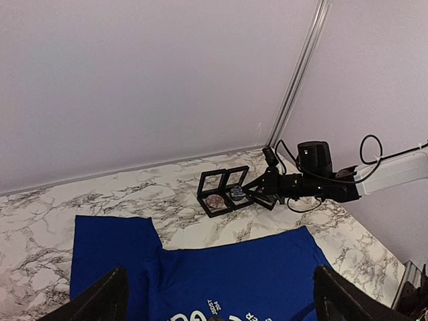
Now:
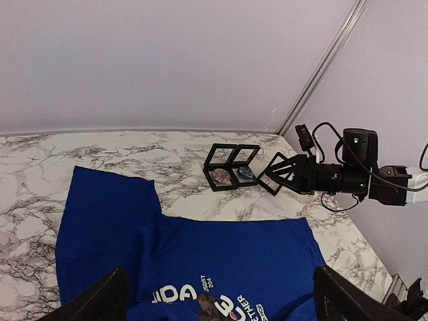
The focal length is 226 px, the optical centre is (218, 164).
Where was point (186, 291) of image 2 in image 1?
[196, 316]
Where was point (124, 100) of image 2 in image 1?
[112, 144]
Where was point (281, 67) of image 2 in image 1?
[258, 82]
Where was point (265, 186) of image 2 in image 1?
[260, 202]
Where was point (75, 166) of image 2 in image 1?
[76, 215]
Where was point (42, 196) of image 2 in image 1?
[50, 248]
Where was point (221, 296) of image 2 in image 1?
[230, 317]
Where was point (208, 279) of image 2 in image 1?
[216, 303]
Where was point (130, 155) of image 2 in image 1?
[126, 196]
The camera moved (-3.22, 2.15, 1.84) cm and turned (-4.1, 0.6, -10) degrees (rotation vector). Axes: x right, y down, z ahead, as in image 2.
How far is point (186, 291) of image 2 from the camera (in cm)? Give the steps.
In image 1: (196, 316)
Lens distortion: too large to triangulate
Estimated depth ≈ 31.6 cm
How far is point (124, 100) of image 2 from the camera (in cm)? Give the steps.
In image 1: (112, 144)
Lens distortion: too large to triangulate
Estimated depth ≈ 51.2 cm
